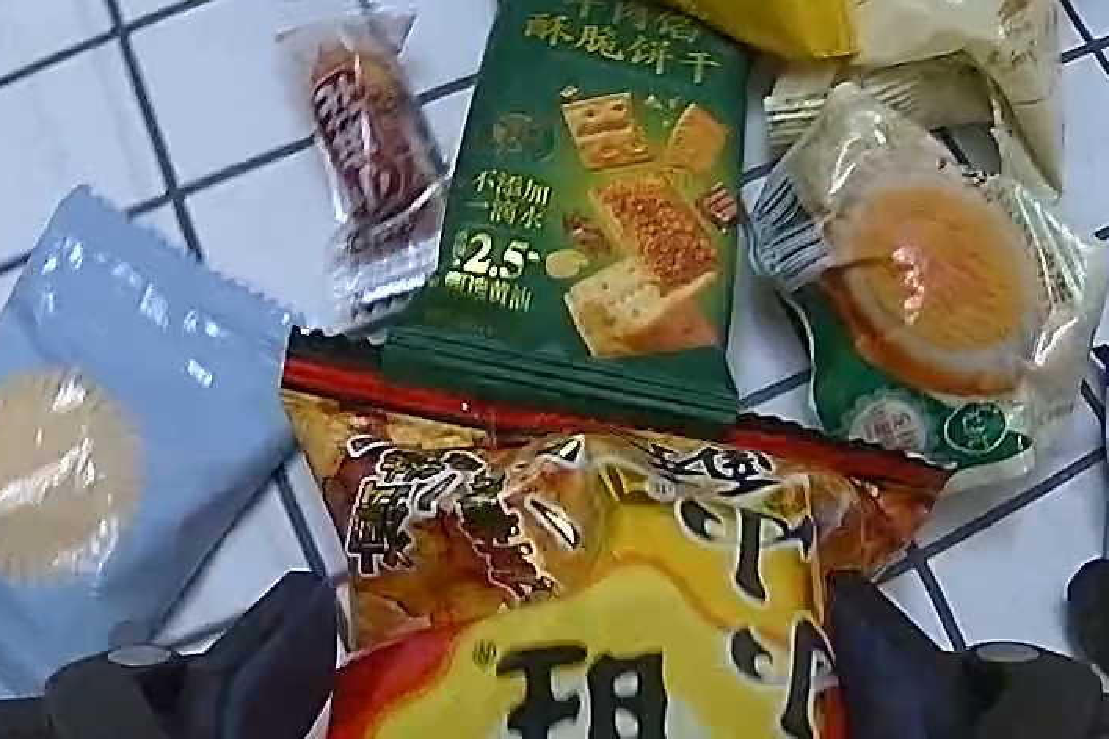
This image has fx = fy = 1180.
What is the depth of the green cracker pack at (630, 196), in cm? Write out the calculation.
Physical size: about 4.8 cm
Edges: (454, 170), (739, 212)
Size in pixels = sqrt((739 - 454)^2 + (212 - 170)^2) = 288 px
Distance = focal length * physical size / size in pixels = 1180 * 4.8 / 288 = 19.7 cm
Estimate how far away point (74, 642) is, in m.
0.171
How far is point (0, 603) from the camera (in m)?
0.169
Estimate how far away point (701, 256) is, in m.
0.191
